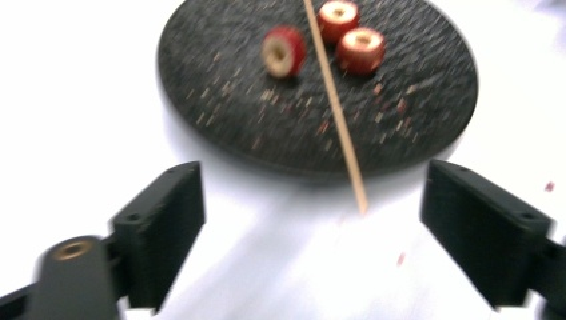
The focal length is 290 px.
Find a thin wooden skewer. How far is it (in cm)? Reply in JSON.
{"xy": [345, 136], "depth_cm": 16.6}
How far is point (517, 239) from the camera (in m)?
0.065
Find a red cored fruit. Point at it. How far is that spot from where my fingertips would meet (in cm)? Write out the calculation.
Where the fingertips would meet: pixel (307, 179), depth ≈ 11.4 cm
Red cored fruit: pixel (283, 47), depth ≈ 17.7 cm
Ahead = object depth - fingertip depth = 17.7 - 11.4 = 6.3 cm
Right of the fingertips ≈ -0.9 cm
Down from the fingertips ≈ -7.7 cm
Distance = √(ahead² + right² + down²) = √(6.3² + (-0.9)² + (-7.7)²) = 10.0 cm
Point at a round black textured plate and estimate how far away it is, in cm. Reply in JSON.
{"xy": [262, 116], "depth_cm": 17.1}
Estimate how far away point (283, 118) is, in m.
0.173
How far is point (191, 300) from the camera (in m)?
0.131
